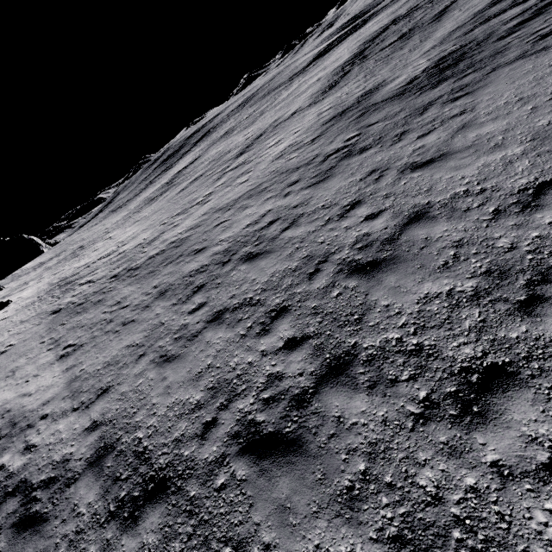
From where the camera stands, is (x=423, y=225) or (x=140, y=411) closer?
(x=423, y=225)

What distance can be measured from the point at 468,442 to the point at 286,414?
2.63 meters

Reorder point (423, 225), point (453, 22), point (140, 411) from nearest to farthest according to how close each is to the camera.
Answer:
point (423, 225) → point (140, 411) → point (453, 22)

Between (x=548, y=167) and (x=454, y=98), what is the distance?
5.95 meters

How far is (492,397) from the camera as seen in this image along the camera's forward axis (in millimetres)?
3561

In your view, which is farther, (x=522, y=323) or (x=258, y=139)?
(x=258, y=139)

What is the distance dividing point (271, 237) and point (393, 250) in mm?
4517

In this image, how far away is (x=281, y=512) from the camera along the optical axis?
3873 millimetres

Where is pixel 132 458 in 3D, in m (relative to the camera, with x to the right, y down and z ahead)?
(-3.04, 3.86, 5.84)

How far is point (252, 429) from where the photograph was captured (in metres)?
4.95

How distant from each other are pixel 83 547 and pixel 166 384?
3.02 meters

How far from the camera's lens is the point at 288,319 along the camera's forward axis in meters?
6.41

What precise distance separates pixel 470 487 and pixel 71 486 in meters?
7.68

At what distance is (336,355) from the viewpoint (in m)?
5.13

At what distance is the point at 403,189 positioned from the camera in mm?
7621

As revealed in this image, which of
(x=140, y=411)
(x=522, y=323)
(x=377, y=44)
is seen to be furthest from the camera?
(x=377, y=44)

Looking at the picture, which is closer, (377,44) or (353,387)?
(353,387)

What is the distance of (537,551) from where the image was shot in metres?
2.61

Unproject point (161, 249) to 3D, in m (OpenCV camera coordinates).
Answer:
(-6.36, -1.46, 15.36)

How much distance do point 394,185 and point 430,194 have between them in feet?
4.31

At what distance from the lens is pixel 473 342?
410 centimetres

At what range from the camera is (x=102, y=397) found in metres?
7.91

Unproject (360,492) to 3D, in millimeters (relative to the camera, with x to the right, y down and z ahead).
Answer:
(1093, 2820, 3588)
